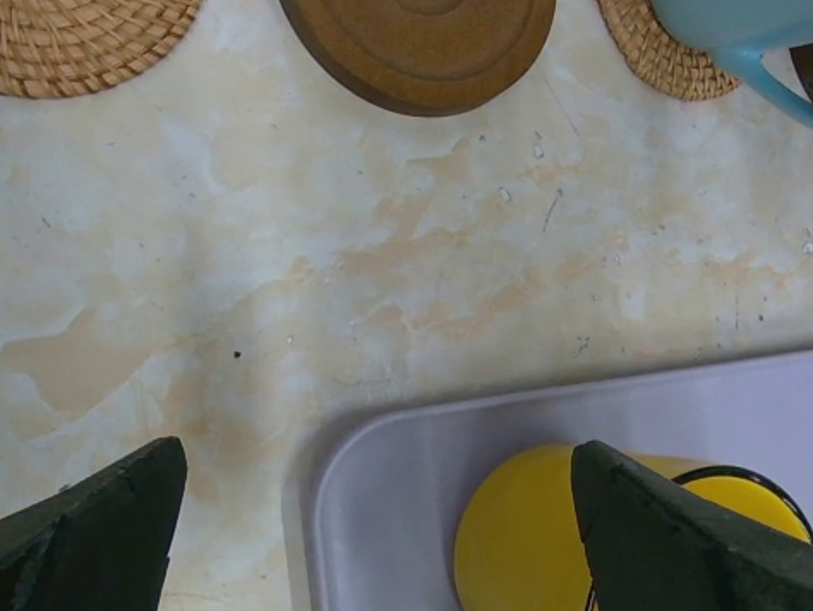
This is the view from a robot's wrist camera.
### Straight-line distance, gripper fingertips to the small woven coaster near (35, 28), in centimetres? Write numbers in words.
seventeen centimetres

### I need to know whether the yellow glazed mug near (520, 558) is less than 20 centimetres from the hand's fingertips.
yes

